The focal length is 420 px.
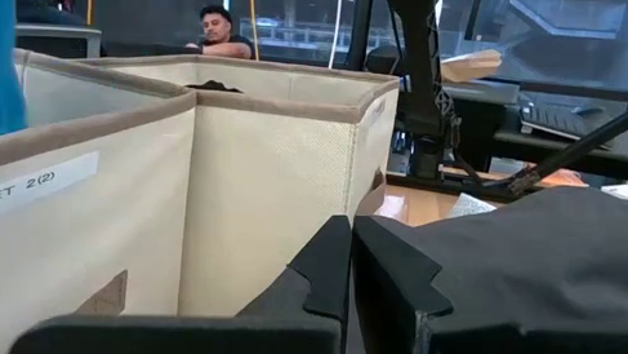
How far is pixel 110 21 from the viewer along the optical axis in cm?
255.2

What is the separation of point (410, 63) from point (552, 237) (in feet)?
1.565

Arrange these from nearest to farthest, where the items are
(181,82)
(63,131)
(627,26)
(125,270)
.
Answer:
(63,131)
(125,270)
(181,82)
(627,26)

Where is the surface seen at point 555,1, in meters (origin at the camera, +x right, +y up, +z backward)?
(1.353, 0.983, -2.340)

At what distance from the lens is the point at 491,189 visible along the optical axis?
71.1cm

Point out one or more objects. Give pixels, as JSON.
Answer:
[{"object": "person", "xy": [217, 30]}]

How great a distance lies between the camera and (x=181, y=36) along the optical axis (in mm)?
2531

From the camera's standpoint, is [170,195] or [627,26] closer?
[170,195]

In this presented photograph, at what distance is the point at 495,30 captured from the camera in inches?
95.37

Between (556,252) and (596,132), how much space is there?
22.52 inches

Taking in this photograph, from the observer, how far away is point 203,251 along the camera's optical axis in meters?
0.301

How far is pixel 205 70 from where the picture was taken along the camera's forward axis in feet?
1.856

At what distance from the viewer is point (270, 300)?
6.4 centimetres

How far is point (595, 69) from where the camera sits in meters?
2.393

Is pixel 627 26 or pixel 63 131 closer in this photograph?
pixel 63 131

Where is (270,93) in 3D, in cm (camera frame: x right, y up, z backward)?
(-5.8, 11.0, -54.7)

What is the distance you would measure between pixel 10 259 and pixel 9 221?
0.016m

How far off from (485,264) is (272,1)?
2.516 metres
